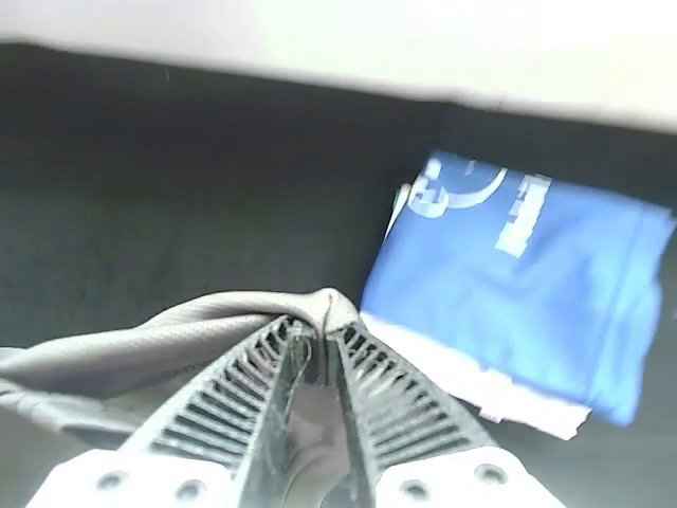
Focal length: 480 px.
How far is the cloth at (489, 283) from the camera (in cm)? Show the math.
Real size ≈ 20.1 cm
Endpoints: (377, 257), (656, 323)
Size in pixels = √((656 - 377)² + (323 - 257)²) = 287 px
Depth = focal length · real size / size in pixels = 480 · 20.1 / 287 = 33.6 cm
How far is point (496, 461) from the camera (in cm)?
7.8
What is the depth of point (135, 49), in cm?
51.5
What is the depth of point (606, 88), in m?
0.48
